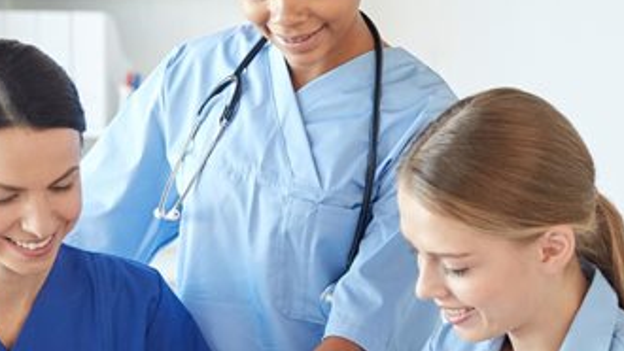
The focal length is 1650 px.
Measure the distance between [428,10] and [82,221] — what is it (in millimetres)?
1970

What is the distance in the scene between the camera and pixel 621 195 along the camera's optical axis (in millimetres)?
3842

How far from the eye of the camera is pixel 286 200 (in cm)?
190

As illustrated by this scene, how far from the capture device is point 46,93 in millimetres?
1694

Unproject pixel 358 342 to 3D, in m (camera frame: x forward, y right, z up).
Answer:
(1.81, 0.05, -0.18)

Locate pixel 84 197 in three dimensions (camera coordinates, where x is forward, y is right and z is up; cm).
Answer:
(208, -29, -3)

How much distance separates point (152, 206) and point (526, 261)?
62 centimetres

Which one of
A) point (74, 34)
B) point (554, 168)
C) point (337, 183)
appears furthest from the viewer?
point (74, 34)

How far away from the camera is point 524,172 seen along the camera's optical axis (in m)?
1.56

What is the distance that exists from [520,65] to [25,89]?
91.7 inches

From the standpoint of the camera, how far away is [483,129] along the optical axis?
1.56 meters

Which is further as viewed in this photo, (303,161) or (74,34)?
(74,34)

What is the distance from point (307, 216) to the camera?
6.20ft

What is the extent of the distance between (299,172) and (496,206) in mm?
392

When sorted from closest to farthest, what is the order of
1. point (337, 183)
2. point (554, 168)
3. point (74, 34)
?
point (554, 168) → point (337, 183) → point (74, 34)

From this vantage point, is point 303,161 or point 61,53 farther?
point 61,53

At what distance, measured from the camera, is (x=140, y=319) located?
1.83 metres

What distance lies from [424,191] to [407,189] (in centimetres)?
3

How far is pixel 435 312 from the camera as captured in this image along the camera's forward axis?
6.09 ft

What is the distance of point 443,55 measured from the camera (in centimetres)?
389

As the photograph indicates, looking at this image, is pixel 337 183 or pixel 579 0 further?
pixel 579 0

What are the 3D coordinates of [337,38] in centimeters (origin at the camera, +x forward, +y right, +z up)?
(190, 3, 16)

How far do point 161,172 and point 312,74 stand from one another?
24cm
